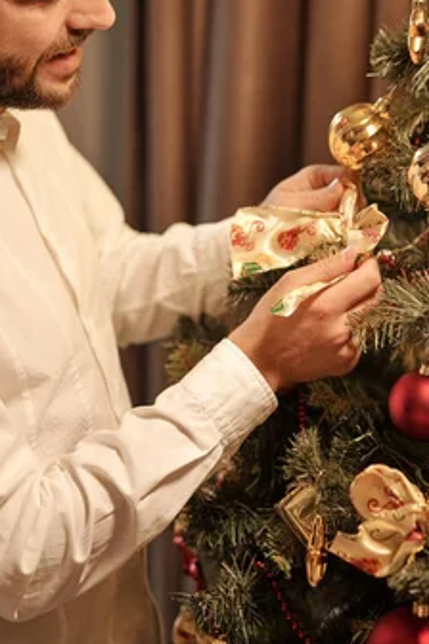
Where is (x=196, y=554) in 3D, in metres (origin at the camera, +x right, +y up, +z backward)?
(-0.02, -0.29, -1.43)

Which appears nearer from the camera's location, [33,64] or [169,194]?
[33,64]

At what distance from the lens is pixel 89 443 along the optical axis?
1143mm

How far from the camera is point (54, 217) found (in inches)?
52.9

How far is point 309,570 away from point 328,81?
2.46 feet

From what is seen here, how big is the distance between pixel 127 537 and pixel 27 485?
109 millimetres

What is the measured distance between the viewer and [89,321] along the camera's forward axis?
1322 mm

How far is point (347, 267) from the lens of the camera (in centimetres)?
107

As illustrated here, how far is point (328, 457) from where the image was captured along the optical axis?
111 centimetres

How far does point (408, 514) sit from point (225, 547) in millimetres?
299

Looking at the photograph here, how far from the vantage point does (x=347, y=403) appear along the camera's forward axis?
1155mm

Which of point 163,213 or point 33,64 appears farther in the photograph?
point 163,213

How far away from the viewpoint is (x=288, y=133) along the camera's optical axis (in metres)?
1.65

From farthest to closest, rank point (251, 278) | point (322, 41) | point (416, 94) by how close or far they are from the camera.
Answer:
point (322, 41) → point (251, 278) → point (416, 94)

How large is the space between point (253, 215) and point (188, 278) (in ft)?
1.12

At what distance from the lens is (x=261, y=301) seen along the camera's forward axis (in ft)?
3.73

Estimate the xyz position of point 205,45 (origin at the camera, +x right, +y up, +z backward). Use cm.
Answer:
(-1, 42, -169)

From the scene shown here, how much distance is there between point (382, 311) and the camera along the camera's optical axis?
1.00 meters

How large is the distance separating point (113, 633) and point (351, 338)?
0.50m

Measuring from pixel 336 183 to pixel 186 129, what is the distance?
0.53m

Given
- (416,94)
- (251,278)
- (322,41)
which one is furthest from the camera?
(322,41)

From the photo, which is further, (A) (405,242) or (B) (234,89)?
(B) (234,89)

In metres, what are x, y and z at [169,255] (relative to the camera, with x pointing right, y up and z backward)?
(-0.06, 0.09, -1.47)
